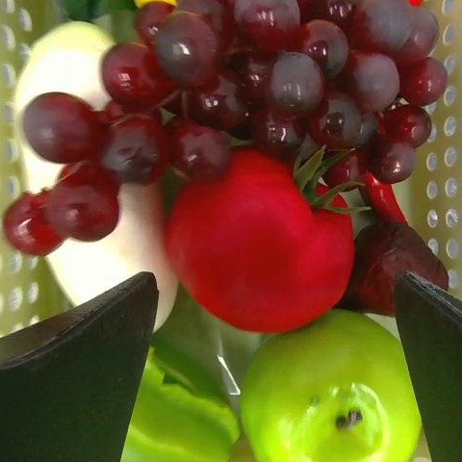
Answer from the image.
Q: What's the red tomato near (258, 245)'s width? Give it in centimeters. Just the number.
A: 7.2
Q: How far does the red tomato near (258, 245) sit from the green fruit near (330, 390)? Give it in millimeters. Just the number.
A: 63
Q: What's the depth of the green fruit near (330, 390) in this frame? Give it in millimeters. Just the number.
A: 157
